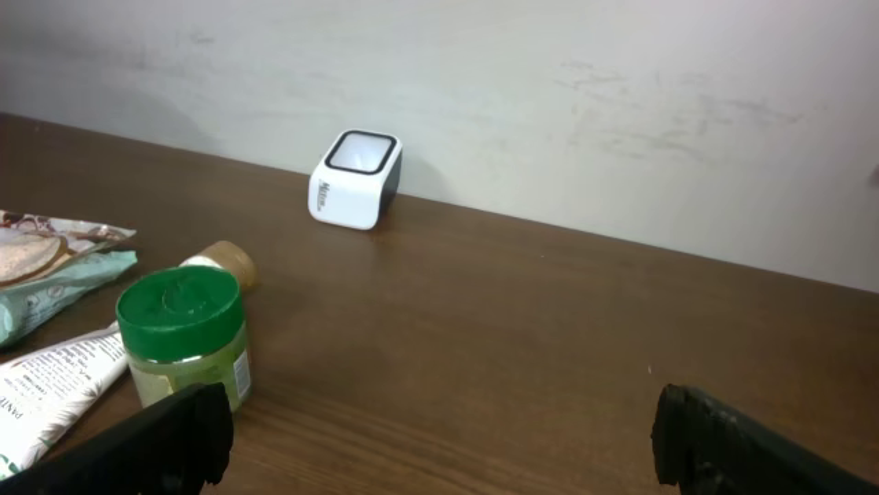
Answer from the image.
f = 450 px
fingertip-to-small barcode lateral offset ... Left by 0.125 m
the small barcode camera range ... 0.284 m
